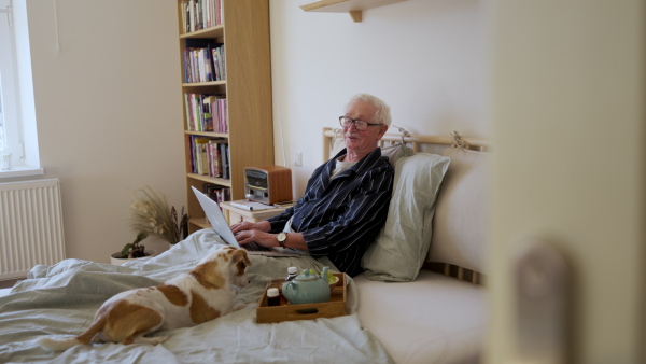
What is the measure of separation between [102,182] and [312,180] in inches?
74.5

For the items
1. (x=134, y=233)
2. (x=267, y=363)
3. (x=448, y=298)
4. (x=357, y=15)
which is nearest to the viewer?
(x=267, y=363)

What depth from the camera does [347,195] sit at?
239 centimetres

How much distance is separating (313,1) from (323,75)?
0.56 meters

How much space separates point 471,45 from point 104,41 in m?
2.62

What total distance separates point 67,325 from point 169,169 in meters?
2.56

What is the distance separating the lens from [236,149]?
3598 millimetres

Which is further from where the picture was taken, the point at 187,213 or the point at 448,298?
the point at 187,213

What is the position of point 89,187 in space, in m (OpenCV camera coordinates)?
(-1.53, 0.04, 3.95)

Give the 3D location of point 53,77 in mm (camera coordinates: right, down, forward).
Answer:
(-1688, -657, 3773)

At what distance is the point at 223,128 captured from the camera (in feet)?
12.2

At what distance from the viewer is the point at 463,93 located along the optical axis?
235 centimetres

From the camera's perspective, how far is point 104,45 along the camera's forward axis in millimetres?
3947

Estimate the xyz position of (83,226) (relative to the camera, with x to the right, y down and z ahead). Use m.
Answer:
(-1.57, 0.29, 3.96)

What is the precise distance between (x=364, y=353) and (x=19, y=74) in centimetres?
338

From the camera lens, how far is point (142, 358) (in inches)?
59.2

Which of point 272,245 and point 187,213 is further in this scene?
point 187,213

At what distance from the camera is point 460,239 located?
2.07 m

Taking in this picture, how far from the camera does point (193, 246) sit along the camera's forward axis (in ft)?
7.87

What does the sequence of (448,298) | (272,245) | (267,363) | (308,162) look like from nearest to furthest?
(267,363) < (448,298) < (272,245) < (308,162)

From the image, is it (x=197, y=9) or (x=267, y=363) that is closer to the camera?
(x=267, y=363)

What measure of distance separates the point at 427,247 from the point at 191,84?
2.31 m

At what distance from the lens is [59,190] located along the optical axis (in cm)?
375
